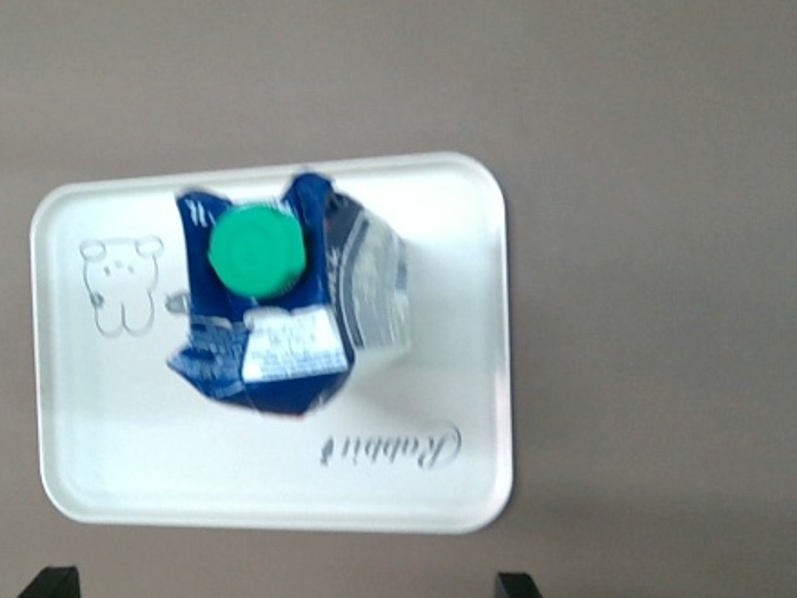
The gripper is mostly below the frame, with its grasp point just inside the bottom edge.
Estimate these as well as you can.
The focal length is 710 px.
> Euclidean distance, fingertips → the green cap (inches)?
4
